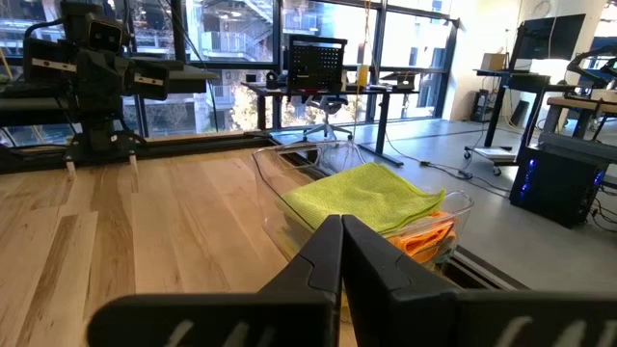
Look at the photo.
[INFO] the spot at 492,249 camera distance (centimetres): 205
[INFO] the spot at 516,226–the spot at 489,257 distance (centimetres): 60
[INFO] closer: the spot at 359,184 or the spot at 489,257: spot at 359,184
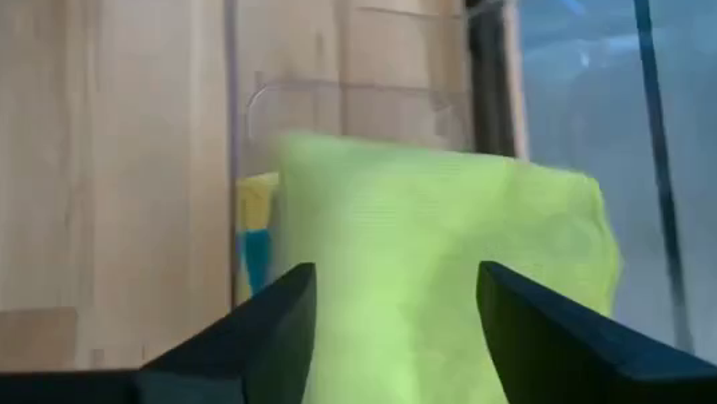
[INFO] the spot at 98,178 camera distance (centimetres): 22
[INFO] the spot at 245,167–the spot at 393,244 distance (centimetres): 11
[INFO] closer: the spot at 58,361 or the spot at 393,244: spot at 393,244
